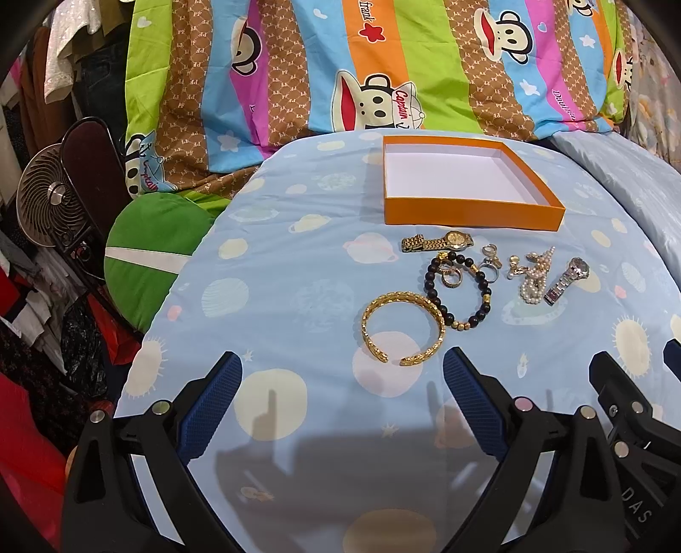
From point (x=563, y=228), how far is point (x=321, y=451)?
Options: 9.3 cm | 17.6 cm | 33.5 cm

33.5 cm

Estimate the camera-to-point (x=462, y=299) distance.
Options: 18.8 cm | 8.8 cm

18.8 cm

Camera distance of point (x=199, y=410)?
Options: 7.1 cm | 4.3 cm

7.1 cm

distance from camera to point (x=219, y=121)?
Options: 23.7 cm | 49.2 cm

49.2 cm

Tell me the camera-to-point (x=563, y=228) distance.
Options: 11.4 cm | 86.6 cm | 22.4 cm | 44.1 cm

22.4 cm

